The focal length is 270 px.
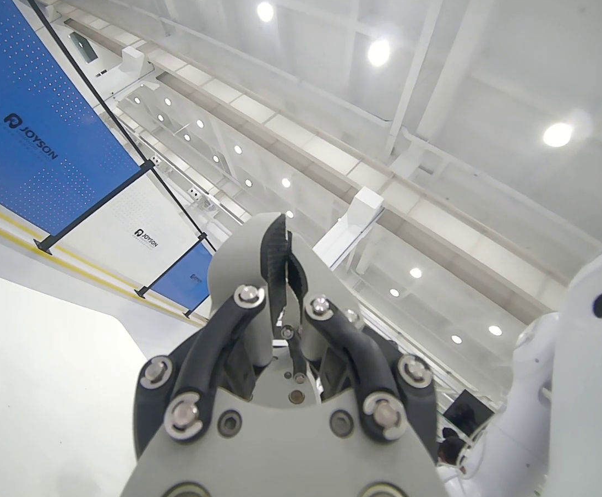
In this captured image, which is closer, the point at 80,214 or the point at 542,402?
the point at 542,402

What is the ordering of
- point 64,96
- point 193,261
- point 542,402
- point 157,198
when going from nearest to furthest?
point 542,402
point 64,96
point 157,198
point 193,261

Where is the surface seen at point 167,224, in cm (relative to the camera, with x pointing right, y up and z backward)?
(-155.8, 28.1, -299.7)

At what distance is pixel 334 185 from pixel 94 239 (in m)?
5.83

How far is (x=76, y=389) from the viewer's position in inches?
14.81

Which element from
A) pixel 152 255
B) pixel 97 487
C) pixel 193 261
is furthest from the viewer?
pixel 193 261

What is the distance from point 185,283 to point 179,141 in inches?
252.09

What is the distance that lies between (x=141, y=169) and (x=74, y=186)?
1.797 ft

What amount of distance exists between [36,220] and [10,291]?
219.2 cm

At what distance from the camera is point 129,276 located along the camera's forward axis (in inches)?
120.77

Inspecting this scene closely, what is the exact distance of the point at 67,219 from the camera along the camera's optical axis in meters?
2.08

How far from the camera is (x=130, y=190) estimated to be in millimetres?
2372

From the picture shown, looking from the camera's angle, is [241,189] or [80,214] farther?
[241,189]

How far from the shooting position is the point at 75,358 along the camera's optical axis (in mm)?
424

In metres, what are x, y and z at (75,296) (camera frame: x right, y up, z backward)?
(-1.719, -0.373, -1.911)

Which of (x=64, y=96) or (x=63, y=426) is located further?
(x=64, y=96)

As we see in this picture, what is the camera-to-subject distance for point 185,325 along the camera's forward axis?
12.962 ft

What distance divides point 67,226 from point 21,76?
3.948 feet

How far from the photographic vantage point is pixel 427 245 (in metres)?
6.91

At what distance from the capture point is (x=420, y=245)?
691.6cm

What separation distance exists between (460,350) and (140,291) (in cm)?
904.8

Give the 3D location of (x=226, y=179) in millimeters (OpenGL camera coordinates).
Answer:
(-2426, 2252, -8483)

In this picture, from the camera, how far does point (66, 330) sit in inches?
18.12
